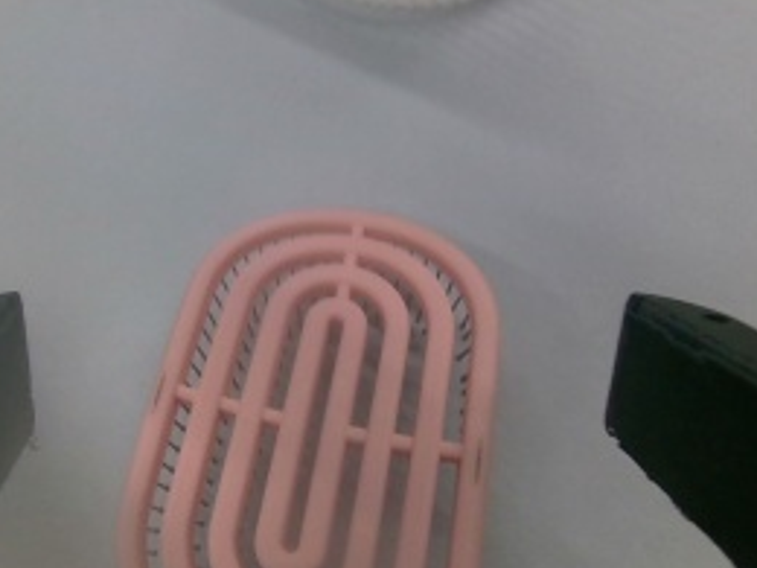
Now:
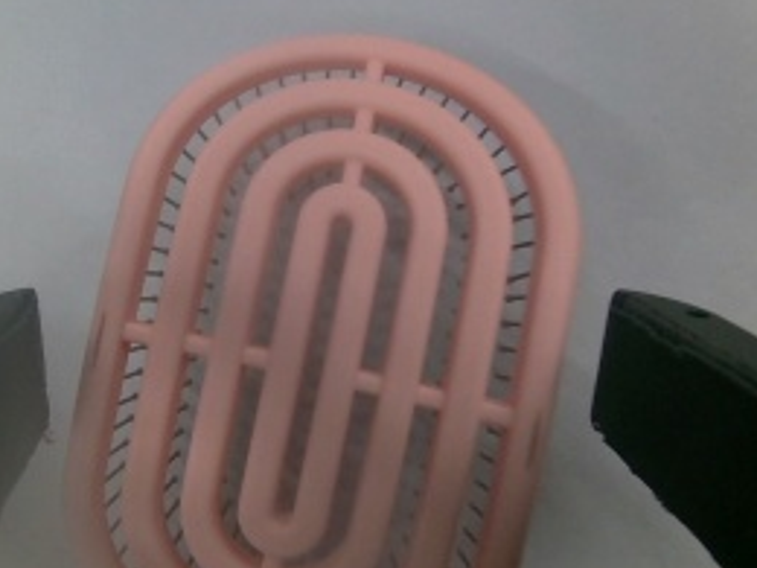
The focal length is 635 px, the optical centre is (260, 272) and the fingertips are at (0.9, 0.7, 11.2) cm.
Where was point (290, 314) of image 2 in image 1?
[298, 385]
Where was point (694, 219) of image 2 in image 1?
[605, 353]
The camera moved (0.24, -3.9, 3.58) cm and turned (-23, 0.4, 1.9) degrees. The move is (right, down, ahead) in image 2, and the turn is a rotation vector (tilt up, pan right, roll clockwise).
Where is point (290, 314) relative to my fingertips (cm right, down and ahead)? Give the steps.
Same point in image 1: (298, 385)
Lens distortion: small
Corrected for the turn = (298, 385) rotated by (23, -0.4, -1.9) degrees = (293, 125)
Shift in y = 125 - 314 = -189 px
Pixels from centre = 125 - 272 = -147 px
Depth = (focal length × move down - pixels from centre × move ahead) / shift = (635 × (-3.9) - (-147) × 3.58) / (-189) = (-2476.5 - (-526.26)) / (-189) = -1950.24 / (-189) = 10.3 cm
Right of the camera = (x - centre x) × depth / focal length = (290 - 260) × 10.3 / 635 = 0.5 cm
Down from the camera = (y - centre y) × depth / focal length = (314 - 272) × 10.3 / 635 = 0.7 cm
Offset = (right, down, depth) - fingertips = (0.5, 0.7, 10.3) - (0.9, 0.7, 11.2) = (-0.4, 0.0, -0.9) cm
If I closed now, would that point be between the fingertips? yes
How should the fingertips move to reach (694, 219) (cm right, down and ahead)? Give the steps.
Same point in image 1: (605, 353)
Lens distortion: small
Corrected for the turn = (605, 353) rotated by (23, -0.4, -1.9) degrees = (609, 81)
Shift in y = 81 - 219 = -138 px
Pixels from centre = 81 - 272 = -191 px
Depth = (focal length × move down - pixels from centre × move ahead) / shift = (635 × (-3.9) - (-191) × 3.58) / (-138) = (-2476.5 - (-683.78)) / (-138) = -1792.72 / (-138) = 13.0 cm
Right of the camera = (x - centre x) × depth / focal length = (694 - 260) × 13.0 / 635 = 8.9 cm
Down from the camera = (y - centre y) × depth / focal length = (219 - 272) × 13.0 / 635 = -1.1 cm
Offset = (right, down, depth) - fingertips = (8.9, -1.1, 13.0) - (0.9, 0.7, 11.2) = (8.0, -1.8, 1.8) cm
If I closed now, would that point be between the fingertips? no
